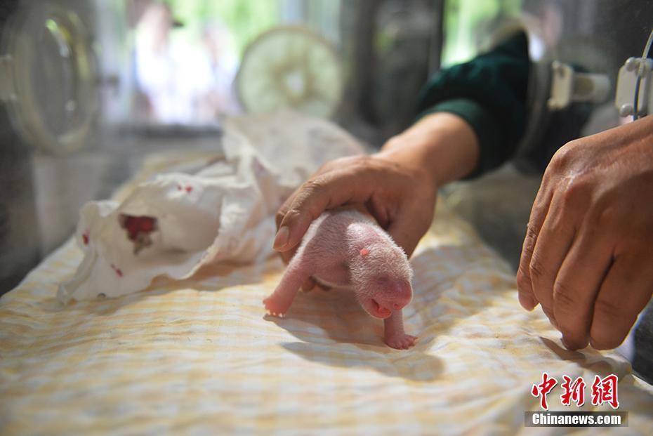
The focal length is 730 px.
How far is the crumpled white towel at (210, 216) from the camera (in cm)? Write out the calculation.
Edges: (61, 299), (342, 128)
True size ≈ 25.9 cm
Size in pixels = √((342 − 61)² + (299 − 128)²) = 329 px
Distance = focal length × true size ÷ size in pixels = 730 × 25.9 ÷ 329 = 57.5 cm
